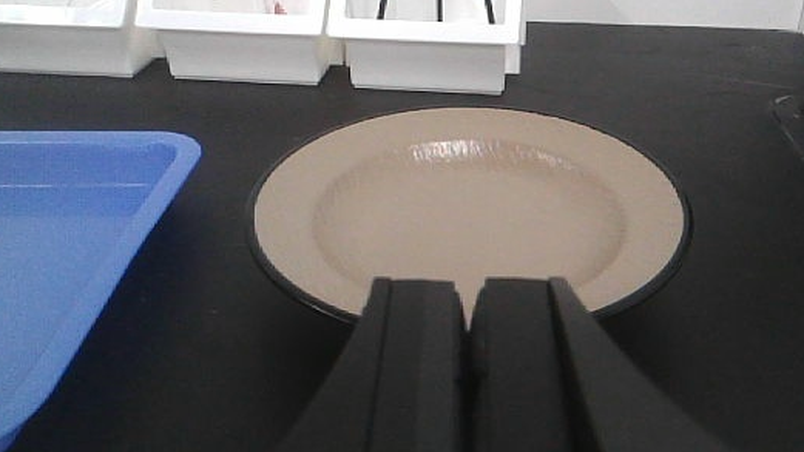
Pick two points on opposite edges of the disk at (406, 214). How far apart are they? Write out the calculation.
Actual size: about 21.4 cm
Edges: (253, 214), (684, 214)
Size in the image = 684 - 253 = 431 px
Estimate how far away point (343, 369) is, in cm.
9.2
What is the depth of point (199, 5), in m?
0.67
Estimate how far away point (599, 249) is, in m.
0.39
